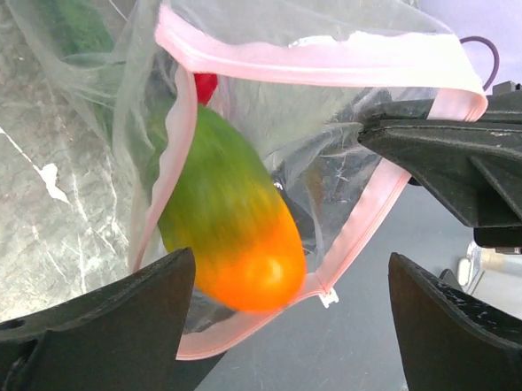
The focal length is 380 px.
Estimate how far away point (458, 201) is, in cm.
15.7
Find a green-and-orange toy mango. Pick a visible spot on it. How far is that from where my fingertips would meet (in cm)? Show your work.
Where the fingertips would meet: at (291, 259), depth ≈ 14.9 cm
Green-and-orange toy mango: at (226, 218), depth ≈ 16.2 cm
Ahead = object depth - fingertip depth = 16.2 - 14.9 = 1.3 cm
Right of the fingertips ≈ -2.8 cm
Down from the fingertips ≈ -1.6 cm
Straight-line distance = √(ahead² + right² + down²) = √(1.3² + (-2.8)² + (-1.6)²) = 3.5 cm
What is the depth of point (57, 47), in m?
0.293
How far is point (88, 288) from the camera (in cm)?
32.7
